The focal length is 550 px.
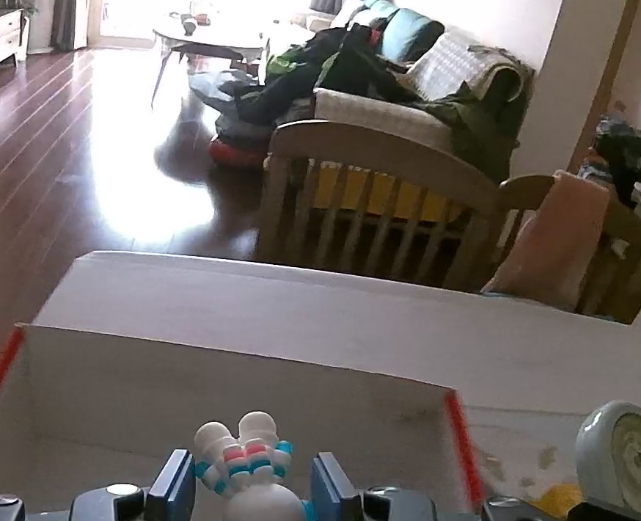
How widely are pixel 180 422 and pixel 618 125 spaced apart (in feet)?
12.865

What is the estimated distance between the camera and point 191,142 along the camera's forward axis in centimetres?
280.4

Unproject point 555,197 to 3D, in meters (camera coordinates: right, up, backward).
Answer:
(0.497, 0.144, -1.082)

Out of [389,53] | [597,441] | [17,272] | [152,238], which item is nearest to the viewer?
[597,441]

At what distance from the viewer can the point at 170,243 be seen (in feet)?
6.595

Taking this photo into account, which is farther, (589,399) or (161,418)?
(589,399)

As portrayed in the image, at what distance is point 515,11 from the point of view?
84.95 inches

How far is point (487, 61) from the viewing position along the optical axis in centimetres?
200.2

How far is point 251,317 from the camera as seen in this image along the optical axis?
1.691 ft

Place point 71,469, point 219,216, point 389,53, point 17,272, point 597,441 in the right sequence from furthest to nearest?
point 389,53, point 219,216, point 17,272, point 71,469, point 597,441

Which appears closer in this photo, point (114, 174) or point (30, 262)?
point (30, 262)

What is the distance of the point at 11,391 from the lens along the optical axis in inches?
10.75

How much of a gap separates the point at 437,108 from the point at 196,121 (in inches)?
62.93

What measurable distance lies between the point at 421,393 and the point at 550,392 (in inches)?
10.65

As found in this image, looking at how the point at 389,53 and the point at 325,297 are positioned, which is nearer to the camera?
the point at 325,297

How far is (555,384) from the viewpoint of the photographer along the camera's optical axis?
0.545 meters

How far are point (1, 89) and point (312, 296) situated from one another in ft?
11.527

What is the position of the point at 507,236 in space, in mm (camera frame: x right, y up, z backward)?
(418, 61, -1176)

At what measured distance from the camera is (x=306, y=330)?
52.0 centimetres

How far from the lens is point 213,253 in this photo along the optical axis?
201.2 centimetres

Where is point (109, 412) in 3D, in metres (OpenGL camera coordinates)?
(-0.137, -0.098, -0.330)

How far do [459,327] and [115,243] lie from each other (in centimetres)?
162.3

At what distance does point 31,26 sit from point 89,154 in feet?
7.473
